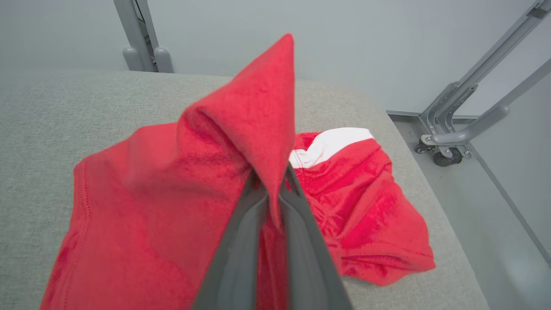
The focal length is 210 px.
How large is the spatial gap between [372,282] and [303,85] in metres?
0.300

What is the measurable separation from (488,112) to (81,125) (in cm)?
102.5

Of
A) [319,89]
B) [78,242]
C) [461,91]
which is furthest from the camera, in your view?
[461,91]

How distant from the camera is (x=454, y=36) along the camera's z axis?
603mm

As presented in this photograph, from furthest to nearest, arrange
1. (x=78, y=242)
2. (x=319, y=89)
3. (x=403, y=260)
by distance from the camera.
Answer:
(x=319, y=89) → (x=403, y=260) → (x=78, y=242)

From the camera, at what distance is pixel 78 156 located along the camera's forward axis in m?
0.207

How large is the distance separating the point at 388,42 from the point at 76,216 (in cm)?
74.7

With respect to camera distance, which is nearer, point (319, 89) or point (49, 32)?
point (319, 89)

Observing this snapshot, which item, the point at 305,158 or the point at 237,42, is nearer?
the point at 305,158

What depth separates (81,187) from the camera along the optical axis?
16.6 cm

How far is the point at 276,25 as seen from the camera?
21.26 inches

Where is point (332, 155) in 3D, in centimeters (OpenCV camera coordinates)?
(6.2, 0.4, 22.9)

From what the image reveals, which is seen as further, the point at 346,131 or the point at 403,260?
the point at 346,131

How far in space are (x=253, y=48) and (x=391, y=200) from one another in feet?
1.752

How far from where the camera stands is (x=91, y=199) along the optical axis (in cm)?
16.2

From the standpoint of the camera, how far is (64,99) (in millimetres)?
257

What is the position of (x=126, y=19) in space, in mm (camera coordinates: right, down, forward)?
(-354, -315, 489)

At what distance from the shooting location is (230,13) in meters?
0.508

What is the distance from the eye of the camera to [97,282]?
0.440ft

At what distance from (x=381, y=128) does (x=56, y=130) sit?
420mm

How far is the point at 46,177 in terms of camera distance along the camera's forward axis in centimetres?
18.9

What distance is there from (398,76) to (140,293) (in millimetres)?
823

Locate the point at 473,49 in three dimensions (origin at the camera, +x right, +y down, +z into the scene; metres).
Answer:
(0.626, -0.324, 0.641)
